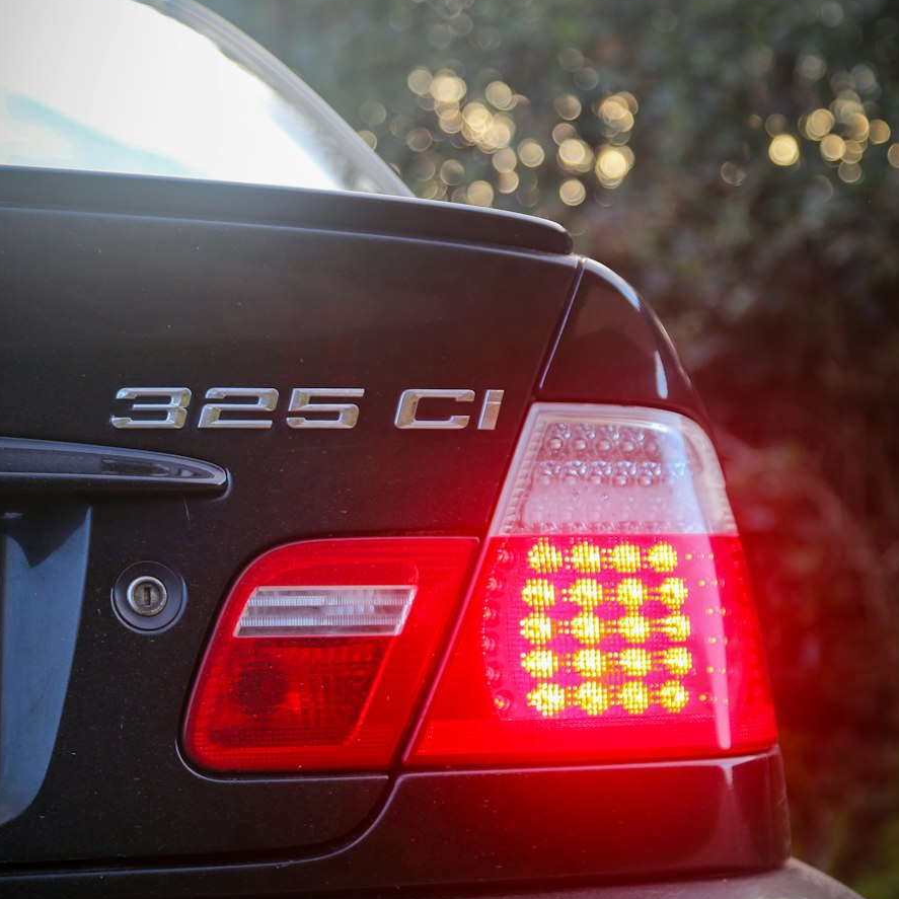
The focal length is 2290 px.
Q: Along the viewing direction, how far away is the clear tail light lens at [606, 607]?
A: approximately 1.171 metres
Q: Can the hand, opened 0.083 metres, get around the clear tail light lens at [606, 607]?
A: no
